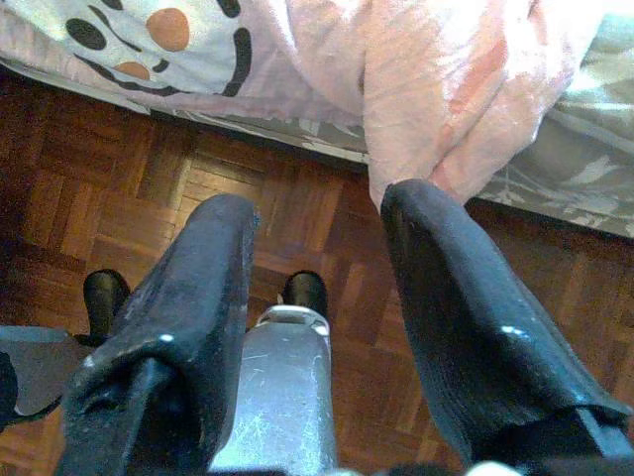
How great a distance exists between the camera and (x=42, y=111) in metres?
0.675

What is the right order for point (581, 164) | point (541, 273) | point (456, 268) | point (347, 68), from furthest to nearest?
point (541, 273) > point (581, 164) > point (347, 68) > point (456, 268)

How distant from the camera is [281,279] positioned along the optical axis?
681mm

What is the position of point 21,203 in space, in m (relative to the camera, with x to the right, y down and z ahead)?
(-0.505, -0.054, 0.685)

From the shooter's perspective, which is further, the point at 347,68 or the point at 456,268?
the point at 347,68

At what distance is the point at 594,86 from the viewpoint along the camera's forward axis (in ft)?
0.838

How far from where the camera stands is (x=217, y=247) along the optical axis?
0.223 feet

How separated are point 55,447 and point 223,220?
0.878 metres

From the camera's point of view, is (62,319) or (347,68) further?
(62,319)

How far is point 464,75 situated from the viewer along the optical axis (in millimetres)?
233

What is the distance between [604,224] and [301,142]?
1.377 ft

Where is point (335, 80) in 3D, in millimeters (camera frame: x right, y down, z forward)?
(16, -111, 284)

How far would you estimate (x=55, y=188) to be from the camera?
2.231 ft

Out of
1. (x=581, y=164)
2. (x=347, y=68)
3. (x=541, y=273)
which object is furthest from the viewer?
(x=541, y=273)

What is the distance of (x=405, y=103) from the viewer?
24.8 cm

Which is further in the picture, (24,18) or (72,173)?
(72,173)

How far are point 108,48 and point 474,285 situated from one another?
334 mm

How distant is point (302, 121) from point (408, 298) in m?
0.350

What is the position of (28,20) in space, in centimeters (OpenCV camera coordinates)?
(-21.0, -15.8, 29.3)

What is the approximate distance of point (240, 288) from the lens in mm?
70

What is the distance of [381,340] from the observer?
683 millimetres

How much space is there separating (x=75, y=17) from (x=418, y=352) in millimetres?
327

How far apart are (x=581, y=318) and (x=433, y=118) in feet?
2.052
